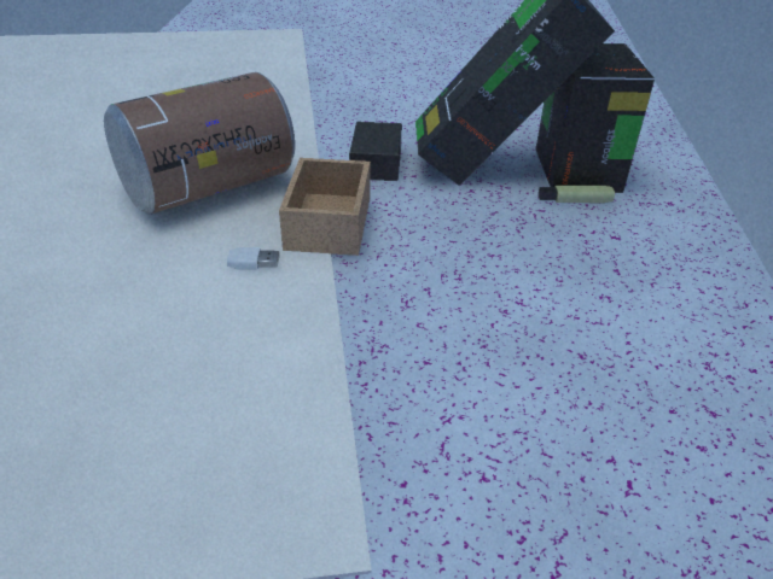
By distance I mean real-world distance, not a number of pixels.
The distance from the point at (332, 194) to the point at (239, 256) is 3.8 inches.
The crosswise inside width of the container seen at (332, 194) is 1.6 inches.
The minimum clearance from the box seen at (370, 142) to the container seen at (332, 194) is 1.2 inches.
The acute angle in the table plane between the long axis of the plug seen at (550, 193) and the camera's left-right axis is 2 deg.
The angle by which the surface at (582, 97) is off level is 90 deg.
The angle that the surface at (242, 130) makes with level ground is 63 deg.
